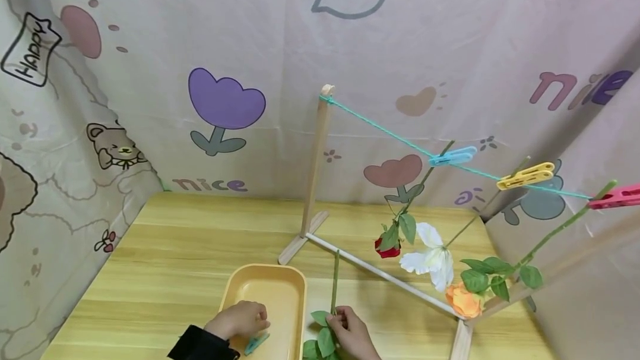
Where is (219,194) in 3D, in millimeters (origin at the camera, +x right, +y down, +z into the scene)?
(-308, 50, 828)

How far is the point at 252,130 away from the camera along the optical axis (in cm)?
59.0

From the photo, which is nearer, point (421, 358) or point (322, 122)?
point (322, 122)

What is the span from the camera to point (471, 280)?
1.544 ft

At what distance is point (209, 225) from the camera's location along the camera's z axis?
2.383 feet

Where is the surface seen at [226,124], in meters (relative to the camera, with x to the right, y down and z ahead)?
(-0.197, -0.128, 0.575)

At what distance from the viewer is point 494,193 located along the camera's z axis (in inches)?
30.56

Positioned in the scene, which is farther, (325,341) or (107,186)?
(107,186)

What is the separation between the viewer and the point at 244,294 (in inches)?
22.64

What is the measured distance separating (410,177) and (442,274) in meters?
0.327

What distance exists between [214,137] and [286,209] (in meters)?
0.319

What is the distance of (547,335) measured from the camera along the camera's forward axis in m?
0.577

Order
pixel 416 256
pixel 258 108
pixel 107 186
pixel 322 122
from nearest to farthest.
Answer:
pixel 322 122
pixel 416 256
pixel 258 108
pixel 107 186

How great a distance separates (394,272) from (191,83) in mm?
620

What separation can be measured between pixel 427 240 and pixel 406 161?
249mm

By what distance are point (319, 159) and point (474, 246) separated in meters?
0.555

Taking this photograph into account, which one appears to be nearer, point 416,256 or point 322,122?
point 322,122

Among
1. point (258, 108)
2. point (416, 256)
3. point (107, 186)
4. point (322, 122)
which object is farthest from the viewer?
point (107, 186)

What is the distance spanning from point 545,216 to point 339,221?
48.7 centimetres

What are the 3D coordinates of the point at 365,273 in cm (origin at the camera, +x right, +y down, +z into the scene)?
(11.1, 25.6, 66.0)

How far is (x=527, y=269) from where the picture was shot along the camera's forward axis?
0.403 meters

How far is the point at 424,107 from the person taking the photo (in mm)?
564

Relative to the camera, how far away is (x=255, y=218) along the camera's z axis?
0.765m
